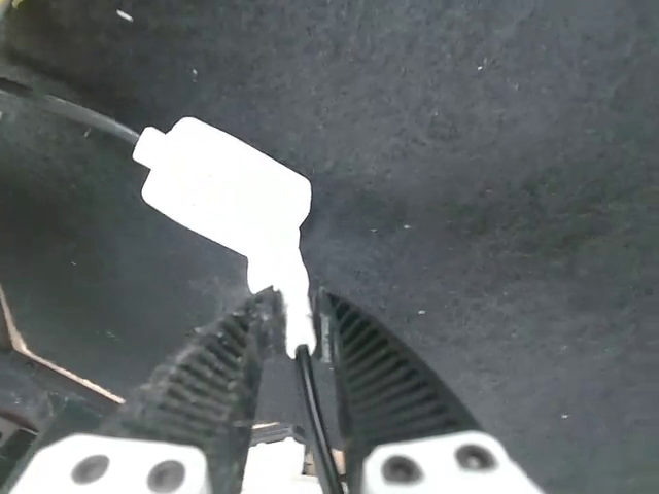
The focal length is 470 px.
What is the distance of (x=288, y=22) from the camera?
0.14m

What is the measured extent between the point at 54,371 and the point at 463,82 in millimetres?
214

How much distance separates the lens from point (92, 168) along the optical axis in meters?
0.16

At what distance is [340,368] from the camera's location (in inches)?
3.99

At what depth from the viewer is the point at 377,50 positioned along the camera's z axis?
0.14m

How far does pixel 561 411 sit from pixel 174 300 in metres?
0.18

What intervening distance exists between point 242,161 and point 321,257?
50 mm

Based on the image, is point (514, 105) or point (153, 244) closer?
point (514, 105)

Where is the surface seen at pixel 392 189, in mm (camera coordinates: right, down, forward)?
(24, -18, 161)

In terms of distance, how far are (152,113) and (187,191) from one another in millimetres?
29

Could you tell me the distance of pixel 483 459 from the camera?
77 millimetres

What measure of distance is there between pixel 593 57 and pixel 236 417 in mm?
136

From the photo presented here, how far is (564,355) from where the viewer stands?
0.19 meters

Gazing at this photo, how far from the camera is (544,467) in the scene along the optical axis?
0.23 metres

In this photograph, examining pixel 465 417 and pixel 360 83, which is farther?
pixel 360 83

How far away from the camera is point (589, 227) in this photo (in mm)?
163

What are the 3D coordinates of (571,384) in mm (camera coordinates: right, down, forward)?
(107, 62, 203)

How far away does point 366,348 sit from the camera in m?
0.11

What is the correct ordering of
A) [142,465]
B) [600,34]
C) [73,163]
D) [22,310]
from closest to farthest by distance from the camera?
[142,465]
[600,34]
[73,163]
[22,310]

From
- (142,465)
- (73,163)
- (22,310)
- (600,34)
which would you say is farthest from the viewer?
(22,310)

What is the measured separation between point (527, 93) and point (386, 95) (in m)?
0.04

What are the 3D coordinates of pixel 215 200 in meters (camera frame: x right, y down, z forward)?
(-0.034, -0.013, 0.146)

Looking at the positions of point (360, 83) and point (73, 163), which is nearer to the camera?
point (360, 83)
